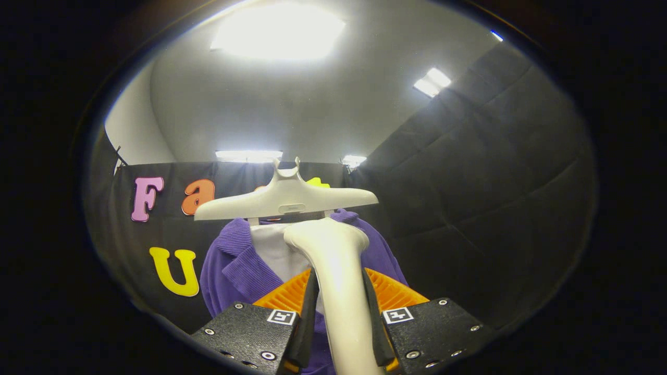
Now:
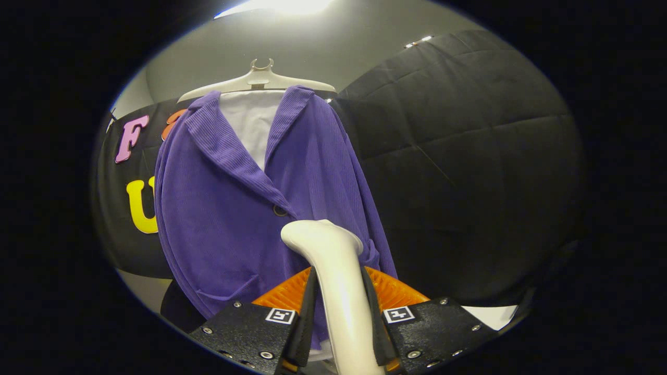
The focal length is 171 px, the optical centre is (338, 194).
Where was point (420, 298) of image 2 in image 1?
on the gripper
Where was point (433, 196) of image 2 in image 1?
[468, 272]
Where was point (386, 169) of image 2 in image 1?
[421, 248]
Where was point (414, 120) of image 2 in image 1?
[447, 197]
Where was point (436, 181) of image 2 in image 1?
[472, 258]
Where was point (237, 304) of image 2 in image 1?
on the gripper
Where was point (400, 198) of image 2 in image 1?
[437, 275]
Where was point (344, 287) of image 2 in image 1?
on the gripper
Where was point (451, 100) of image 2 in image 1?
[483, 170]
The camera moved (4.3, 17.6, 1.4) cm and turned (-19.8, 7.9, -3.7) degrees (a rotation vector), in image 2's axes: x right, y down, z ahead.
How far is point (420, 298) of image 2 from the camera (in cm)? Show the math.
Match in image 1: it moves with the camera, so can't triangulate
Estimated depth: about 7.8 cm
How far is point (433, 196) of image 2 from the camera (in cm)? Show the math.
Match in image 1: (468, 272)
Lens distortion: too large to triangulate
Estimated depth: about 56.4 cm
